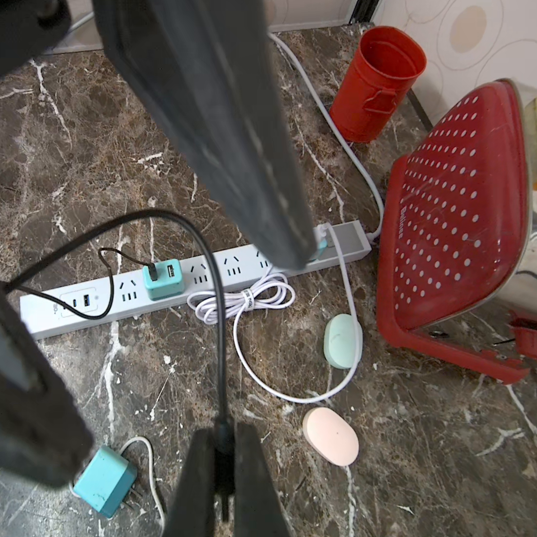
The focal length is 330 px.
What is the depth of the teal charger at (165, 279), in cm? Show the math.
Physical size ≈ 4.0 cm
Edges: (144, 284), (182, 275)
Size in the image = √((182 − 144)² + (284 − 275)²) = 39 px
Depth = focal length × physical size / size in the image = 330 × 4.0 / 39 = 33.8 cm
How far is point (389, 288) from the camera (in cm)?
40.6
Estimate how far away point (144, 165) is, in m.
0.485
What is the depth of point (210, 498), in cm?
6.8
